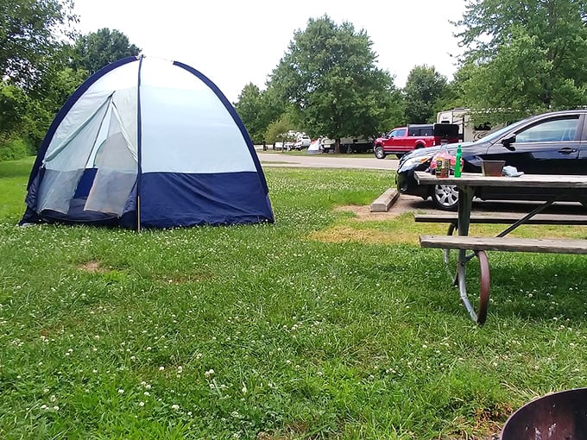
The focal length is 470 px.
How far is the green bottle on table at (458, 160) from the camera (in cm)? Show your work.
Endpoints: (460, 144), (457, 177)
Physical size ≈ 25.9 cm
Apparent size = √((460 - 457)² + (177 - 144)²) = 33 px
Distance = focal length × physical size / apparent size = 470 × 25.9 / 33 = 368.9 cm
